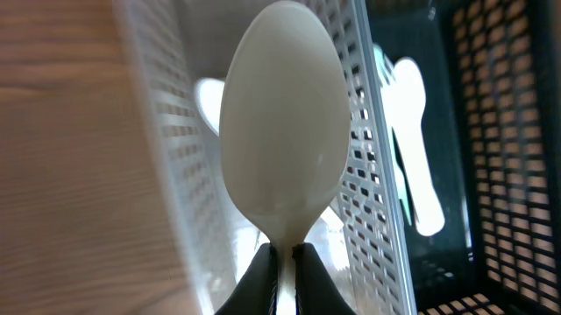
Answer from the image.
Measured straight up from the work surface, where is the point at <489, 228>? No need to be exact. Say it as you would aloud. Two centimetres
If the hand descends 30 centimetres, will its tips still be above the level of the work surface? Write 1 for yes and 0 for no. 0
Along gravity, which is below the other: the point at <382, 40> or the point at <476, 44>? The point at <382, 40>
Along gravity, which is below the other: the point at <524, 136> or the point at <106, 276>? The point at <106, 276>
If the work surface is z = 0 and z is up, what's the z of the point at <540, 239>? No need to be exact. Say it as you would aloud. Six centimetres
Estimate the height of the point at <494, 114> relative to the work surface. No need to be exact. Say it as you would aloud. Four centimetres
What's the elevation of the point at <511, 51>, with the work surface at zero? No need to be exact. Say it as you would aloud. Six centimetres
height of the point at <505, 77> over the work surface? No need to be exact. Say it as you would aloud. Five centimetres
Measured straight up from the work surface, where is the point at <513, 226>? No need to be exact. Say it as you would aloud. Four centimetres
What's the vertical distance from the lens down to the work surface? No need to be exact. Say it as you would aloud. Twenty-four centimetres
